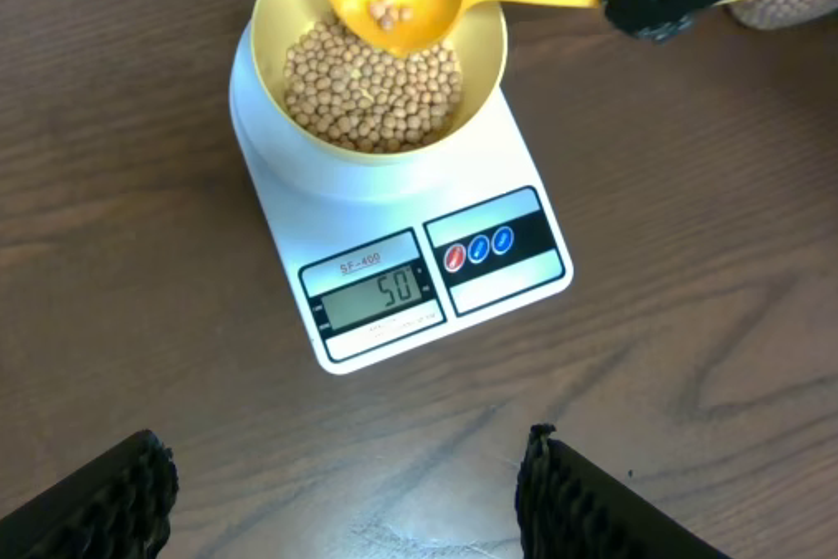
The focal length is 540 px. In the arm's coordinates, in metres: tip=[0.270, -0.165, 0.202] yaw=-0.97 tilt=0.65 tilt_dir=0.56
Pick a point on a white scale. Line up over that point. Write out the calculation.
White scale: pixel (419, 240)
Where the gripper would land: (339, 413)
Gap right in the picture ≈ 0.042 m
Gap up in the picture ≈ 0.093 m
Picture right, in the arm's axes = (cos(yaw), sin(yaw)) = (cos(-0.97), sin(-0.97)) = (0.565, -0.825)
Picture up, in the arm's axes = (-sin(yaw), cos(yaw)) = (0.825, 0.565)
Move = gap right × picture right + gap up × picture up = 0.042 × (0.565, -0.825) + 0.093 × (0.825, 0.565) = (0.100, 0.018) m
New position = tip + move = (0.270, -0.165) + (0.100, 0.018) = (0.370, -0.147) m
Length of the move = √(0.100² + 0.018²) = 0.102 m
Lined up before the move (within 0.02 m)? 0.102 ≥ 0.02, so no
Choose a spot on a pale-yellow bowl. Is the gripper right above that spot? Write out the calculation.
Pale-yellow bowl: pixel (293, 5)
Where the gripper would land: (339, 413)
Gap right in the picture ≈ -0.025 m
Gap up in the picture ≈ 0.200 m
Picture right, in the arm's axes = (cos(yaw), sin(yaw)) = (cos(-0.97), sin(-0.97)) = (0.565, -0.825)
Picture up, in the arm's axes = (-sin(yaw), cos(yaw)) = (0.825, 0.565)
Move = gap right × picture right + gap up × picture up = -0.025 × (0.565, -0.825) + 0.200 × (0.825, 0.565) = (0.151, 0.134) m
New position = tip + move = (0.270, -0.165) + (0.151, 0.134) = (0.421, -0.031) m
Length of the move = √(0.151² + 0.134²) = 0.202 m
Lined up (within 0.02 m)? 0.202 ≥ 0.02, so no
